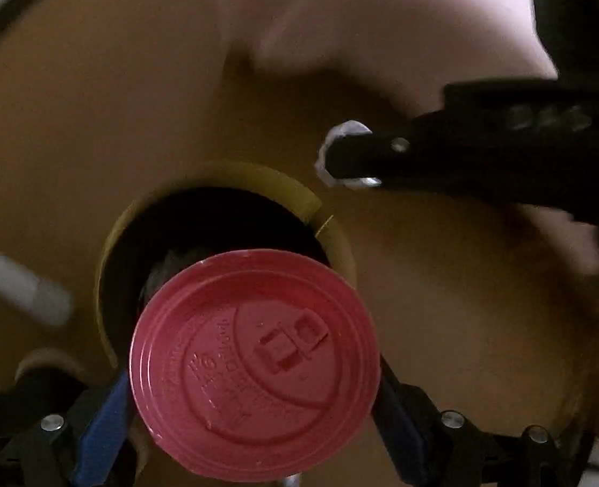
5.3cm — is the round red cup lid at pixel (256, 366) closer than that to the camera? Write 1 for yes and 0 for no.
0
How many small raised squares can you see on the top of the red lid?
There are two small raised squares on the red lid.
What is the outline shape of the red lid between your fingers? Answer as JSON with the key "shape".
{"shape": "round"}
Calculate the distance from point (229, 372) to the round red cup lid at pixel (256, 366). Report lengths in cm. Round it.
About 1cm.
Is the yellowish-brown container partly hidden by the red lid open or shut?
Open at the top
